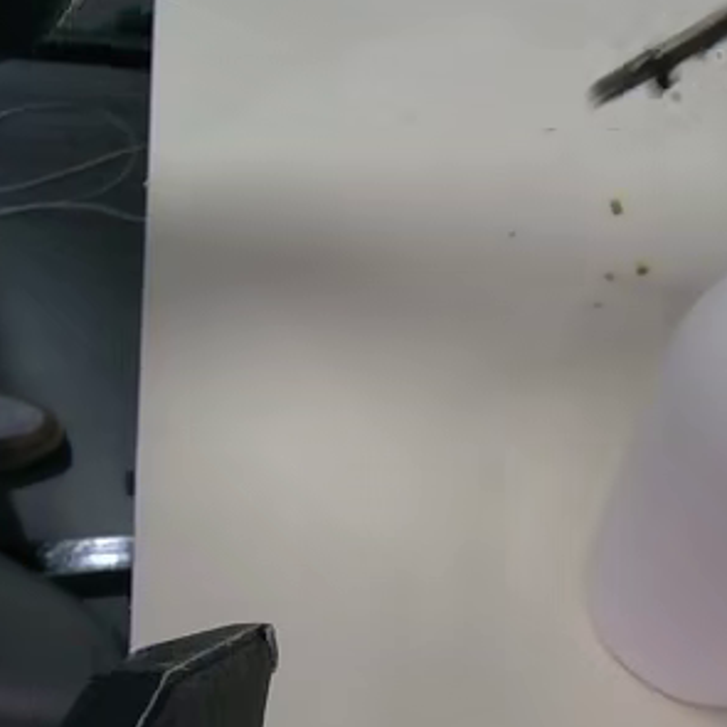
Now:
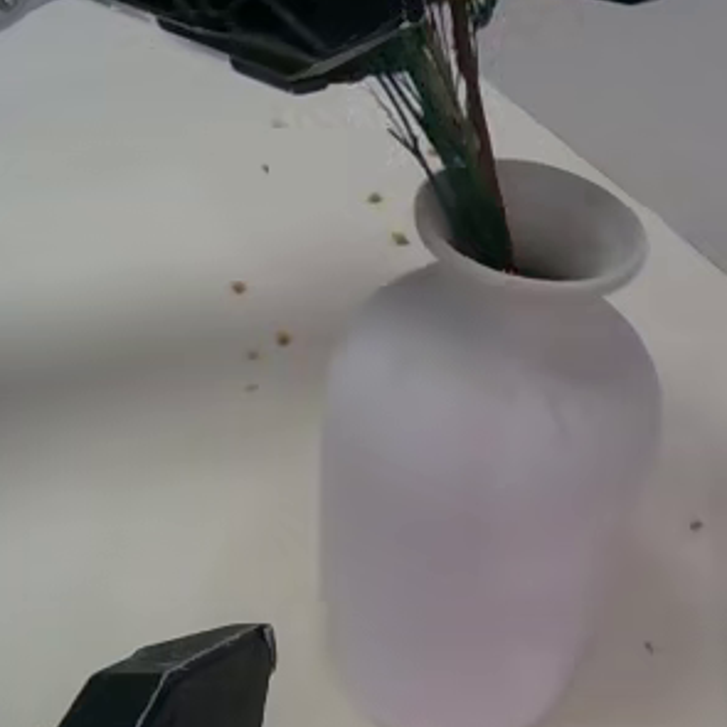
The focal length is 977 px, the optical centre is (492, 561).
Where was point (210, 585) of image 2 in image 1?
[507, 476]
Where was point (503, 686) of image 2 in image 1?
out of view
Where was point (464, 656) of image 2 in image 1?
[712, 621]
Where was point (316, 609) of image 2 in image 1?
[591, 530]
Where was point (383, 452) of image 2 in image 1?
[708, 413]
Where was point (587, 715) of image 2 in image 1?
out of view
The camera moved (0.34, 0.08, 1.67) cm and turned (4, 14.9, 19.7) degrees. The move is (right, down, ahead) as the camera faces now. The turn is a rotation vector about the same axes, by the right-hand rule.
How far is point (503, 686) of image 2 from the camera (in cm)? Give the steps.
Match in image 1: out of view, so can't triangulate
Depth ≈ 24.9 cm
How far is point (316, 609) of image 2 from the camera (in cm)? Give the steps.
Match in image 1: (591, 530)
Lens distortion: small
Corrected for the turn = (591, 530) rotated by (-4, -14.9, -19.7) degrees = (336, 609)
Disparity in x = 336 - 316 = 20 px
Pixels from centre = 336 - 492 = -156 px
Depth = (focal length × move right - pixels from centre × move ahead) / disparity = (977 × 0.34 - (-156) × 1.67) / 20 = (332.18 - (-260.52)) / 20 = 592.7 / 20 = 29.6 cm
